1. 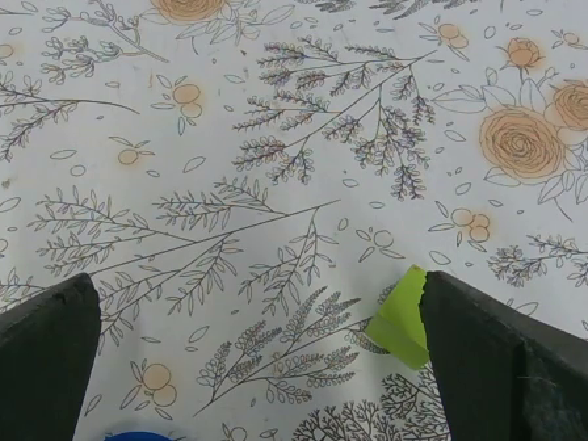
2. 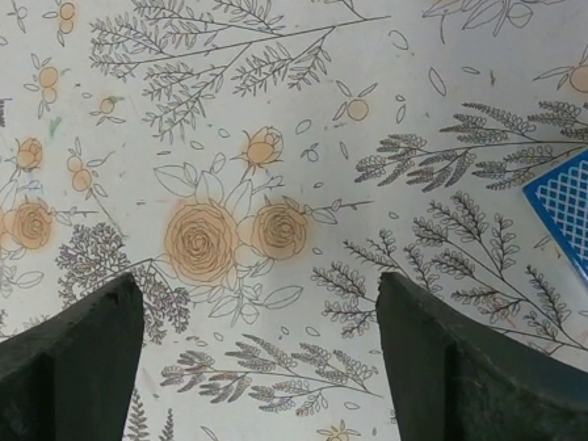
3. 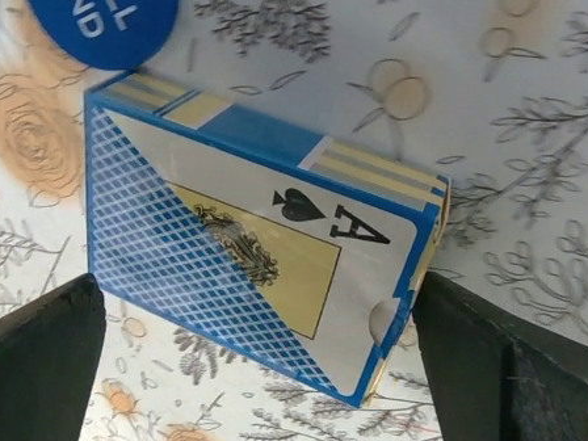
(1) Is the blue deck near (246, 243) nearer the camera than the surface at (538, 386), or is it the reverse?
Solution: The surface at (538, 386)
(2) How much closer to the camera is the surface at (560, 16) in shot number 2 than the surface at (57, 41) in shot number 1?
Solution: 4.8 cm
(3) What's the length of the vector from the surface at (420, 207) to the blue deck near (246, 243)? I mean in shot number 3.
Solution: 4.2 cm
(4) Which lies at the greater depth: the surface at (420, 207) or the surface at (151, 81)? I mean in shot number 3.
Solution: The surface at (151, 81)
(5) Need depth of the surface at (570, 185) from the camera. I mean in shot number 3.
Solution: 12.7 cm
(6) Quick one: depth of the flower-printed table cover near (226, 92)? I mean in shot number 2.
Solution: 27.0 cm
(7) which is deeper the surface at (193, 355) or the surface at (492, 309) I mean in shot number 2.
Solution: The surface at (193, 355)
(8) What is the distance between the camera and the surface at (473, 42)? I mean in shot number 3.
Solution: 12.0 cm
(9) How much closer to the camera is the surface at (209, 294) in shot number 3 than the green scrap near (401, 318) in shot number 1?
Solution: 5.2 cm
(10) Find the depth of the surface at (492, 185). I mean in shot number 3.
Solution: 13.4 cm
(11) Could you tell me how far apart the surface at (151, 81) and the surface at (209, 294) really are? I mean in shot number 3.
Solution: 5.9 cm
